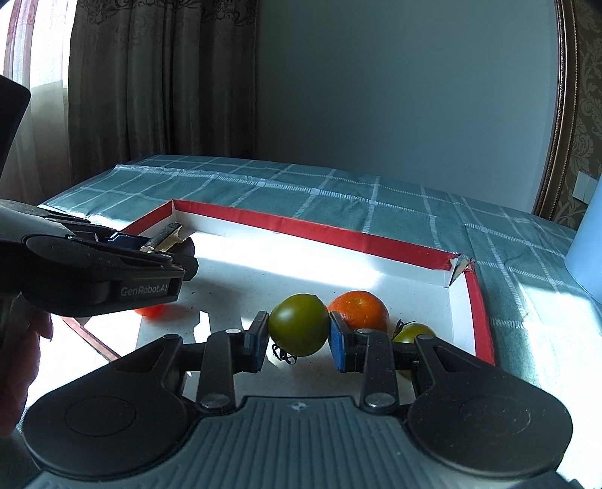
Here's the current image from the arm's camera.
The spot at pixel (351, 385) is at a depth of sixteen centimetres.
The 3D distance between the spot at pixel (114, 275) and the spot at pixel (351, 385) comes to fifteen centimetres.
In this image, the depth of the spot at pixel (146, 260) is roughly twelve centimetres.
